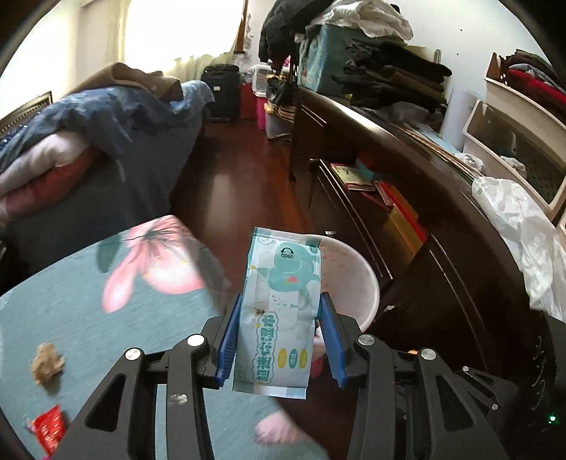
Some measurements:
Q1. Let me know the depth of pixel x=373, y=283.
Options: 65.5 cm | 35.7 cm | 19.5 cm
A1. 35.7 cm

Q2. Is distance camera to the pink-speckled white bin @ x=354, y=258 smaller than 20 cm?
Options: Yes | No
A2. No

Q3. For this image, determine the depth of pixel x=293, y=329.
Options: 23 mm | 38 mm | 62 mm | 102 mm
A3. 102 mm

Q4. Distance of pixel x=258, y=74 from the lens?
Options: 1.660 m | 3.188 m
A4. 1.660 m

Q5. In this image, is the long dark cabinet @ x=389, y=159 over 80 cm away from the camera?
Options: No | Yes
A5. No

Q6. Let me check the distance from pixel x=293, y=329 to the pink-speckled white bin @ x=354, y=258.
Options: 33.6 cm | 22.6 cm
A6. 33.6 cm

